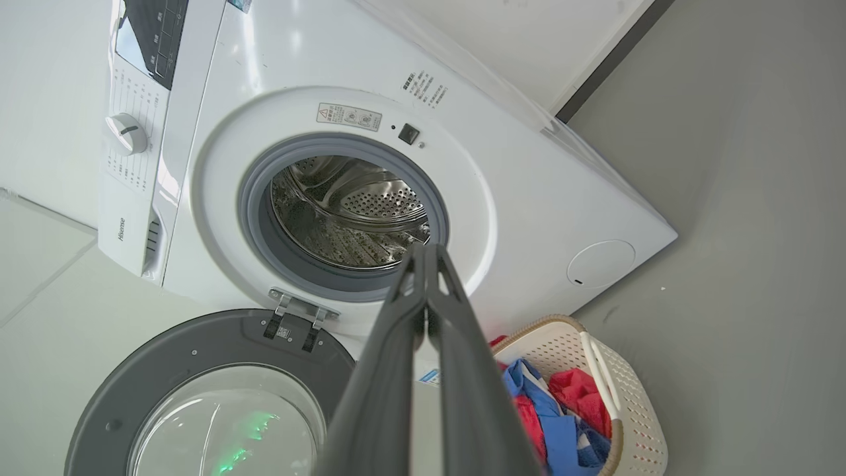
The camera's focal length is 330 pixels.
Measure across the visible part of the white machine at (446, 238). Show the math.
True size ≈ 98.6 cm
Endpoints: (98, 238), (674, 238)
Apparent size = 674 − 98 = 576 px
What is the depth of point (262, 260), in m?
0.59
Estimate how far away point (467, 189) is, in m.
0.49
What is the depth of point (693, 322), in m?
0.48
